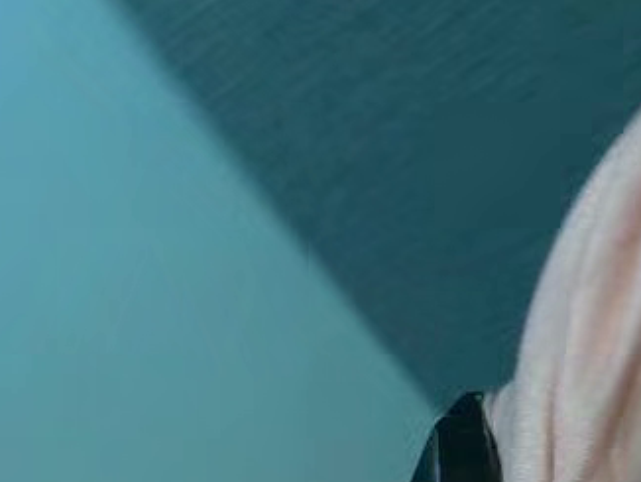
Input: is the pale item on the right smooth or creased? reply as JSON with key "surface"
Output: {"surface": "creased"}
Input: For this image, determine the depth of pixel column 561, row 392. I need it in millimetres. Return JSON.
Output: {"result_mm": 72}
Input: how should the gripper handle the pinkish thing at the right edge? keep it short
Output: gently pinch a fold, lift slowly
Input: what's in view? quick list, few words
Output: pale pinkish cloth-like item, black gripper-like tip, two-tone teal background
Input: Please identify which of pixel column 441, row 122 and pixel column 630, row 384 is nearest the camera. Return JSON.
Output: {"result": "pixel column 630, row 384"}
